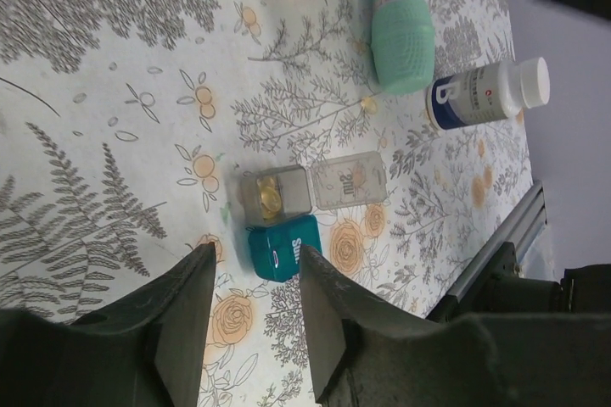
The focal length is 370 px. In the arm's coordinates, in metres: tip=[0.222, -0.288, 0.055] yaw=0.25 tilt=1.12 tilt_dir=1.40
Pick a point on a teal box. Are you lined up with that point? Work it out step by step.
Teal box: at (277, 241)
Where the gripper would land, going straight down: (197, 250)
Error right in the image ≈ 0.033 m
Error up in the image ≈ 0.005 m
Image right, in the arm's axes = (cos(yaw), sin(yaw)) = (cos(0.25), sin(0.25)) = (0.969, 0.247)
Image up, in the arm's axes = (-sin(yaw), cos(yaw)) = (-0.247, 0.969)
Move = error right * image right + error up * image up = 0.033 * (0.969, 0.247) + 0.005 * (-0.247, 0.969) = (0.031, 0.013) m
New position = tip + move = (0.222, -0.288) + (0.031, 0.013) = (0.253, -0.275) m
Distance to move = sqrt(0.031^2 + 0.013^2) = 0.034 m
Lined up (within 0.02 m)? 0.034 >= 0.02, so no
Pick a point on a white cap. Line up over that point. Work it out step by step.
White cap: at (532, 68)
Where the gripper would land, going straight down: (197, 250)
Error right in the image ≈ 0.249 m
Error up in the image ≈ 0.144 m
Image right, in the arm's axes = (cos(yaw), sin(yaw)) = (cos(0.25), sin(0.25)) = (0.969, 0.247)
Image up, in the arm's axes = (-sin(yaw), cos(yaw)) = (-0.247, 0.969)
Move = error right * image right + error up * image up = 0.249 * (0.969, 0.247) + 0.144 * (-0.247, 0.969) = (0.206, 0.201) m
New position = tip + move = (0.222, -0.288) + (0.206, 0.201) = (0.428, -0.087) m
Distance to move = sqrt(0.206^2 + 0.201^2) = 0.288 m
Lined up before the move (within 0.02 m)? 0.288 >= 0.02, so no
